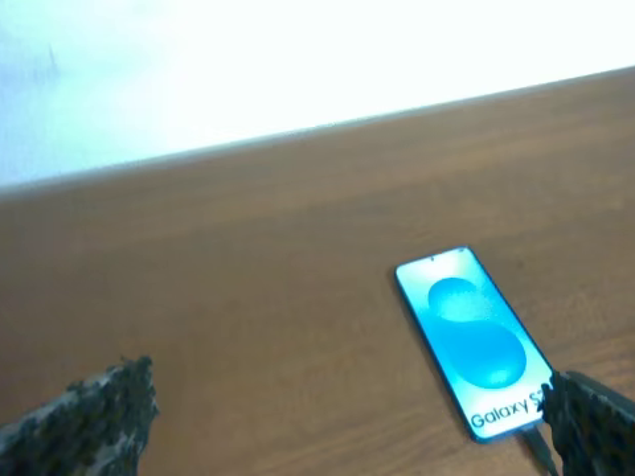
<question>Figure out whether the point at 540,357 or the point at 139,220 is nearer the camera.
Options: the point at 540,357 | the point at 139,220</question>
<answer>the point at 540,357</answer>
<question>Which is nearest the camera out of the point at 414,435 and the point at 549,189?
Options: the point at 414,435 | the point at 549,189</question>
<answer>the point at 414,435</answer>
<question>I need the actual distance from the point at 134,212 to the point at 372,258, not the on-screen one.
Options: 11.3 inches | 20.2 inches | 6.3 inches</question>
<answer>11.3 inches</answer>
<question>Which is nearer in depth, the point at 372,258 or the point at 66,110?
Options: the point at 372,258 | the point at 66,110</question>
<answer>the point at 372,258</answer>
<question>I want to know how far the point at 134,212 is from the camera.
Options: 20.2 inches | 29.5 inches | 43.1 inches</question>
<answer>20.2 inches</answer>
